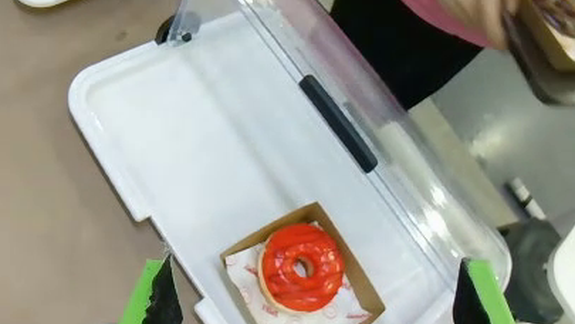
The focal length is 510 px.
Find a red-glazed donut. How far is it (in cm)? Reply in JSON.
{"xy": [307, 246], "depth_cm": 52.3}
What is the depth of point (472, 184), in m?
1.986
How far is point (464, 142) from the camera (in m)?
2.085
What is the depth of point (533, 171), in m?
2.181
